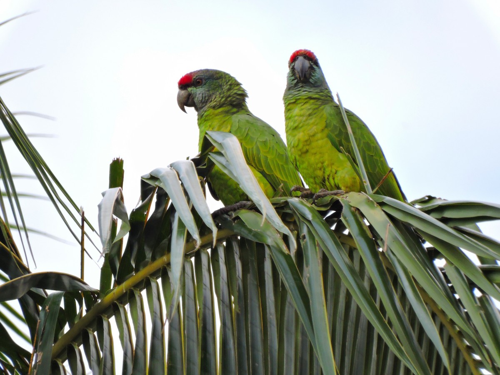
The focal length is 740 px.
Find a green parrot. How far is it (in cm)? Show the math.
Location: (328, 135)
Opposite edges: (289, 60), (398, 199)
Size in the image = √((398 − 289)² + (199 − 60)²) = 177 px
True size ≈ 23.0 cm
Depth = focal length × true size / size in the image = 740 × 23.0 / 177 = 96.2 cm
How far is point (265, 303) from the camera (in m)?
0.60
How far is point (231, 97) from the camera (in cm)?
108.8
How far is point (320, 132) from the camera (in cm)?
94.1
